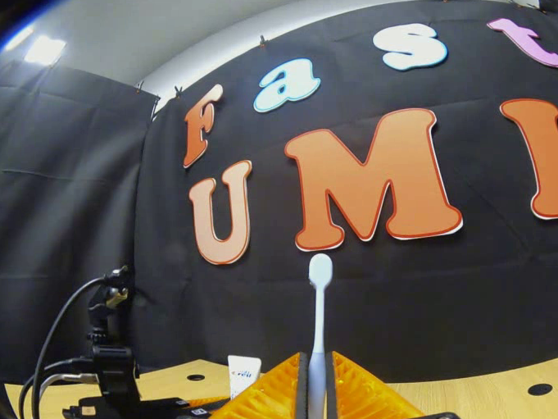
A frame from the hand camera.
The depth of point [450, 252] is 15.5 inches.
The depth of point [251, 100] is 30.3 inches.
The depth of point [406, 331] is 16.5 inches.
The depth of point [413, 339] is 16.0 inches.
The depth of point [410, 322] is 16.5 inches.
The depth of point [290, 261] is 23.4 inches.
